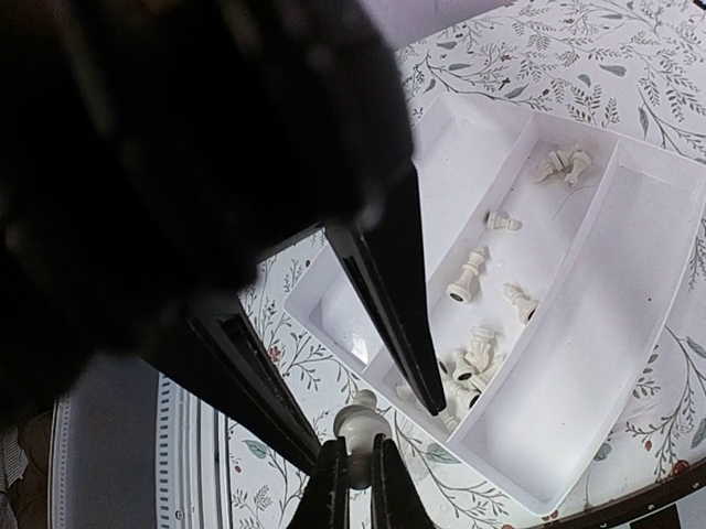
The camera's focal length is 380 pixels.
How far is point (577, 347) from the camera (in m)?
0.22
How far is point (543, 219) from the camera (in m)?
0.27
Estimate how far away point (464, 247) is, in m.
0.28
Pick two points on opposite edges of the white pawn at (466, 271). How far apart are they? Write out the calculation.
Real size ≈ 4.2 cm
Endpoints: (456, 300), (474, 250)
Apparent size = √((474 − 456)² + (300 − 250)²) = 53 px
